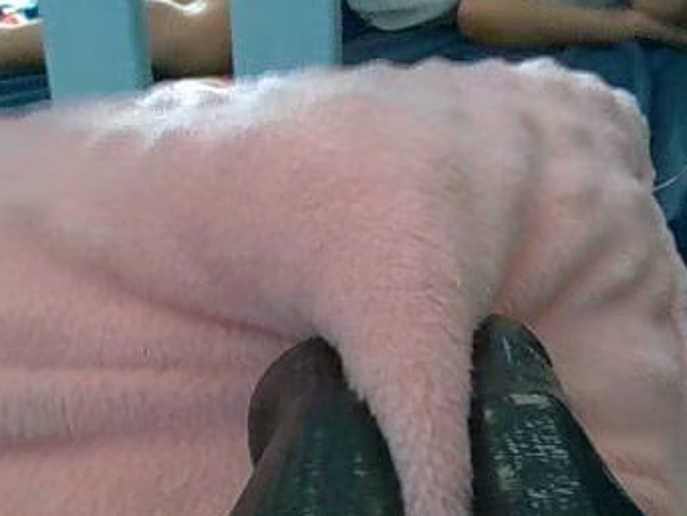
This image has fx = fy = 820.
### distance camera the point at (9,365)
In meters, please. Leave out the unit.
0.113

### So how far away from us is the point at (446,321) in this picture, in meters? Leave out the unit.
0.076

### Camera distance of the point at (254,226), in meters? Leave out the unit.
0.101

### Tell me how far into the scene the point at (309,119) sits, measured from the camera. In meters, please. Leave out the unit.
0.114

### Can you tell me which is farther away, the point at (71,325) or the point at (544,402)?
point at (71,325)

